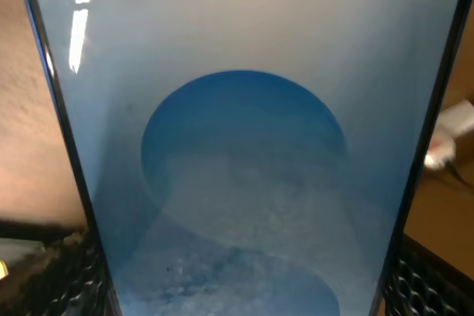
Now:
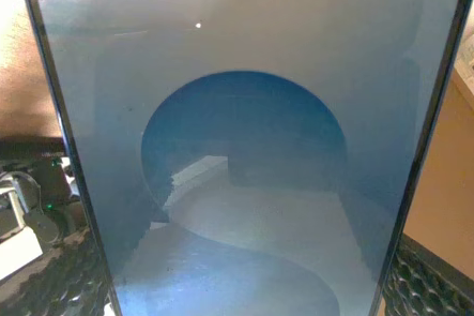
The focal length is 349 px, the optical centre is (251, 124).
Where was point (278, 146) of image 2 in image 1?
moved
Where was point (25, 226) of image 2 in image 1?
out of view
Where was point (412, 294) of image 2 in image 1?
on the gripper
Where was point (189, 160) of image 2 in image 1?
moved
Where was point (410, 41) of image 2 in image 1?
moved
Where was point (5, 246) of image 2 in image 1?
out of view
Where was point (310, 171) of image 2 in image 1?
moved
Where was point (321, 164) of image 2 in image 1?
moved
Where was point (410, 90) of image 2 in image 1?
moved
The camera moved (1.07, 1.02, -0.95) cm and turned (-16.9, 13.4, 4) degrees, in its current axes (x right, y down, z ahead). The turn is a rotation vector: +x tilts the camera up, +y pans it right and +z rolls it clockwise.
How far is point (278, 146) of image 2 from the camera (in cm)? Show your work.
In image 1: it moved, so can't triangulate
Depth by eye ≈ 7.5 cm
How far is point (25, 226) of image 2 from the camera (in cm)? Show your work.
In image 1: out of view, so can't triangulate
Depth by eye ≈ 47.4 cm
